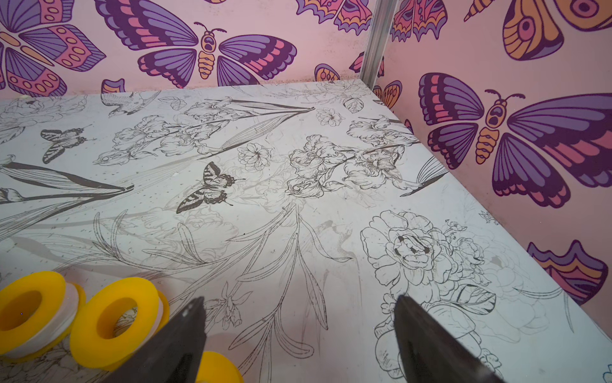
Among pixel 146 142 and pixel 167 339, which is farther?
pixel 146 142

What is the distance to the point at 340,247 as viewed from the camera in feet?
0.798

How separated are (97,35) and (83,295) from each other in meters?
0.464

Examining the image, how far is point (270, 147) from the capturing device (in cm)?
35.2

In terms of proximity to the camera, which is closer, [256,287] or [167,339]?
[167,339]

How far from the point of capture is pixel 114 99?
16.74 inches

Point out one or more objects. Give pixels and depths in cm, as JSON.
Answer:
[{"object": "back wall", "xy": [265, 49], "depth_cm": 49.5}]

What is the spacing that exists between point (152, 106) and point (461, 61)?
1.821ft

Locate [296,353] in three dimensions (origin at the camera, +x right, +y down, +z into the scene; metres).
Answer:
(-0.003, 0.128, 0.178)

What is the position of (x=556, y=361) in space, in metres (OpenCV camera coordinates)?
(0.218, 0.138, 0.184)

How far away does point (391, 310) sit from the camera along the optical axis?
204mm

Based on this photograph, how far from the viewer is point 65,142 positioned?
13.18 inches

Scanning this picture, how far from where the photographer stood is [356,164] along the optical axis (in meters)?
0.336

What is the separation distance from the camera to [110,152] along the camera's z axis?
1.069 ft

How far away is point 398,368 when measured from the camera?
17.5 cm

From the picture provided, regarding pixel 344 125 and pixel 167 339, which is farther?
pixel 344 125

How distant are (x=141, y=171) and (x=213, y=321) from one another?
0.227 meters

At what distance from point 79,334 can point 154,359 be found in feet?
0.531
